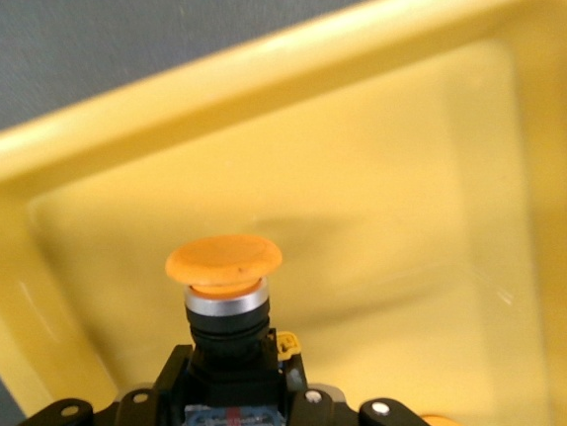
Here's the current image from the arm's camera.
Check the length of the yellow button at x=221, y=266. Tell me briefly.
Answer:
close to 3.8 cm
I need to know which is nearer the camera, the yellow button at x=221, y=266 or the yellow tray. Tell me briefly.
Answer:
the yellow button
